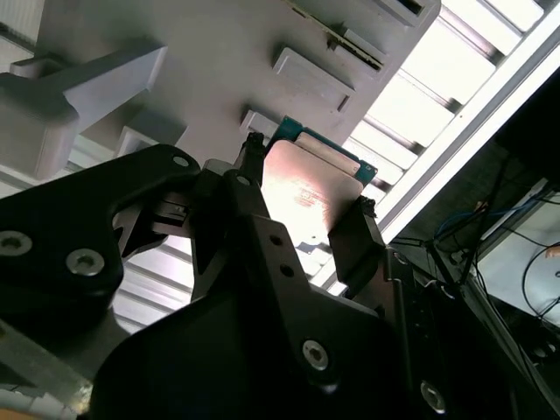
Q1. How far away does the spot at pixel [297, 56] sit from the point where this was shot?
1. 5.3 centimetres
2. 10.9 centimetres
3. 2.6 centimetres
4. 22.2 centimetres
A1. 4. 22.2 centimetres

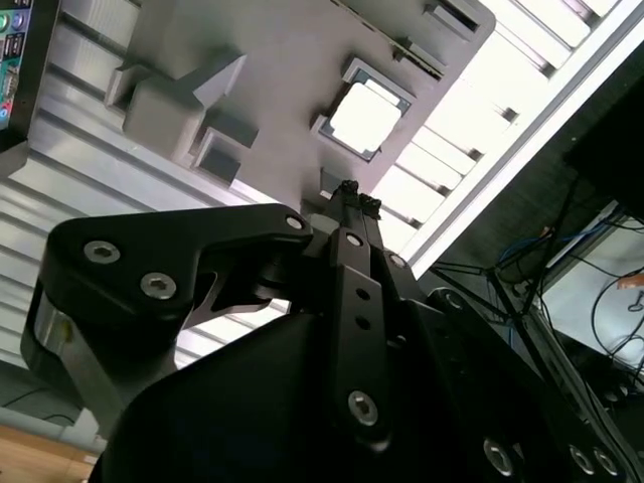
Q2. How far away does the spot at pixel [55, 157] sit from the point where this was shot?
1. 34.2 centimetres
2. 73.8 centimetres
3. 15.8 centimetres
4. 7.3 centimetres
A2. 1. 34.2 centimetres

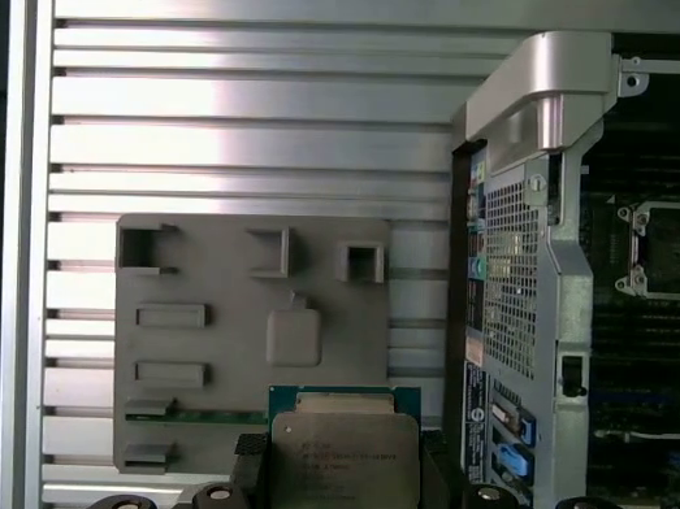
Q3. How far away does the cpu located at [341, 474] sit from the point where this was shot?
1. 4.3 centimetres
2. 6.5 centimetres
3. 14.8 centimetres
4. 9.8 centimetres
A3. 3. 14.8 centimetres

